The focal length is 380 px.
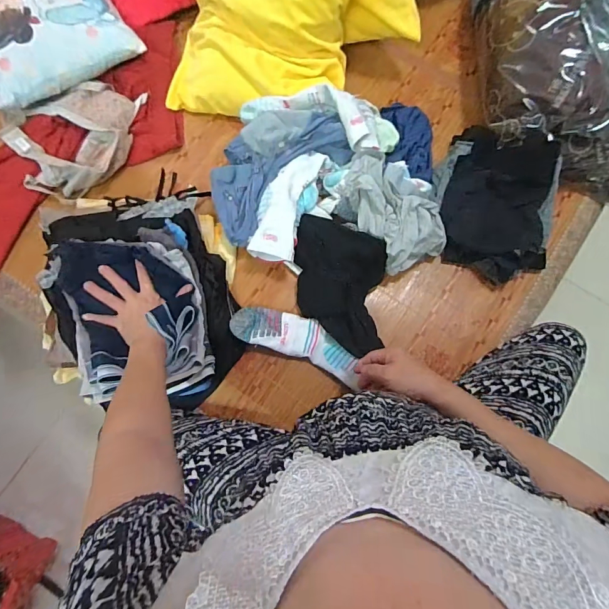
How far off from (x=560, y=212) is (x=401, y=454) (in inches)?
26.44

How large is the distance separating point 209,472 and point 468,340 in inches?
19.55

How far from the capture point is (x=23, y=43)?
2.312 feet

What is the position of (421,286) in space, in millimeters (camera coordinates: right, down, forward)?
(223, -34, 717)

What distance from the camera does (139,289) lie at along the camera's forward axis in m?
0.639

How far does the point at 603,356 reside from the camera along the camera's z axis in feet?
4.677

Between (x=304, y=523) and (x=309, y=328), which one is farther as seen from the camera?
(x=309, y=328)

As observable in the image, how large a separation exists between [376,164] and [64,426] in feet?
3.904

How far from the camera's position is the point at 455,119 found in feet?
2.540

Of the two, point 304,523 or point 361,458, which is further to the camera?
point 361,458

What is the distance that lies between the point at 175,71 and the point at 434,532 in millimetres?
903

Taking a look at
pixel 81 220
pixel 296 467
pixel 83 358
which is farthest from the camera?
pixel 81 220

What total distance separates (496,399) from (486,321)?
0.544ft

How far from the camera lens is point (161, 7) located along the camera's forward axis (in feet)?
2.623

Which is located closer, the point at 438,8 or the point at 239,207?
the point at 239,207

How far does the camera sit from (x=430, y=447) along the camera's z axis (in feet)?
0.982

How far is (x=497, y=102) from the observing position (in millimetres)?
661

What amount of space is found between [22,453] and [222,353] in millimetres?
856

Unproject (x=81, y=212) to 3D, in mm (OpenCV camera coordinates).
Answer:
(-400, -165, 672)

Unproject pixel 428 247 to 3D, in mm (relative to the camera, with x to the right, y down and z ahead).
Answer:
(218, -100, 659)

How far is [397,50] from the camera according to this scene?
80.6 centimetres

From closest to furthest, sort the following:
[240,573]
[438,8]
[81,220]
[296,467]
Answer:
[240,573] → [296,467] → [81,220] → [438,8]

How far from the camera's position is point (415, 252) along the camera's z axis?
2.141ft
